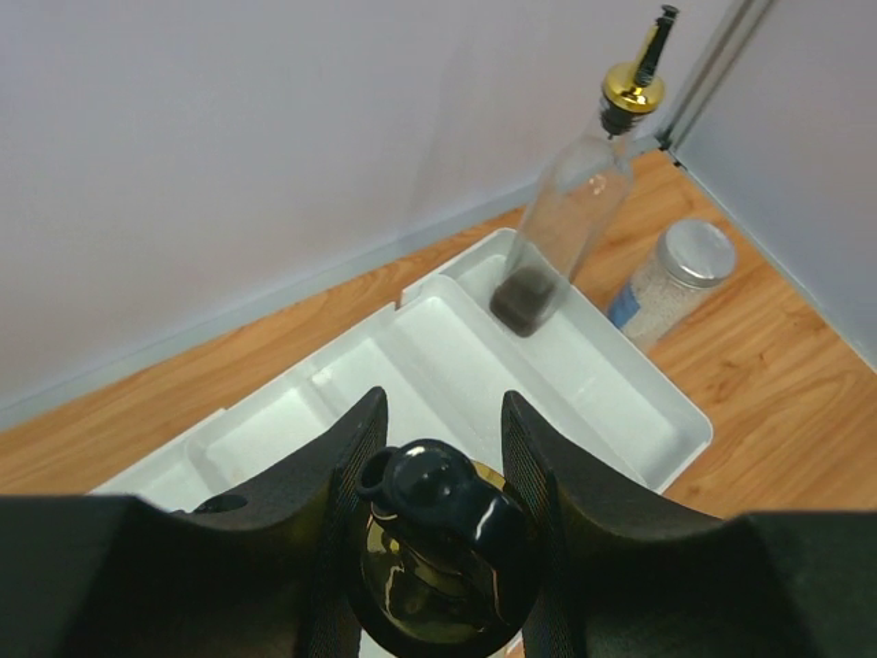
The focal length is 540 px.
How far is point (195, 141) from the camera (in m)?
0.338
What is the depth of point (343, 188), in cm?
45.6
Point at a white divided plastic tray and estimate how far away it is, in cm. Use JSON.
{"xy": [443, 359], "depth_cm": 49.3}
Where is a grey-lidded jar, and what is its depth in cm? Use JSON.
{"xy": [692, 259], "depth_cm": 39.7}
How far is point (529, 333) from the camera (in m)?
0.513
